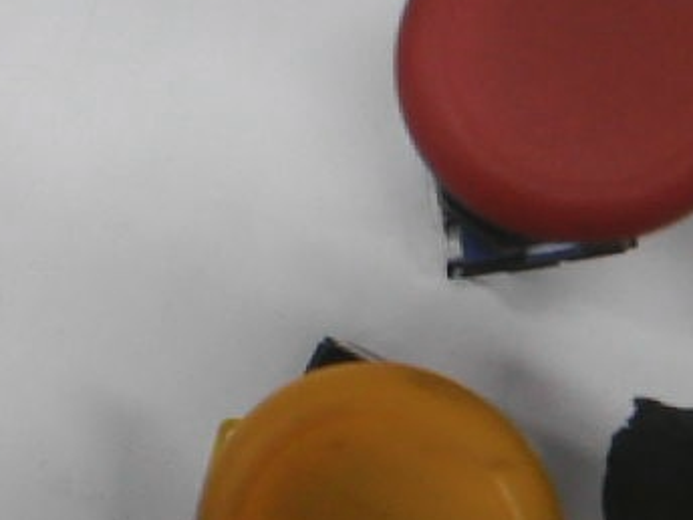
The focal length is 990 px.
> Is the point at (35, 291) nearer to the camera than the point at (369, 478), or the other way round?
point at (369, 478)
> Is the point at (297, 428) nearer to the camera than the point at (377, 55), or the other way round?
point at (297, 428)
> Tell me how far into the scene the point at (502, 500) sits, measured from the camera. I need it in inches. Just the number.
4
> Checking: how far is the point at (669, 5) from my camera right now in inches? Just the number.
4
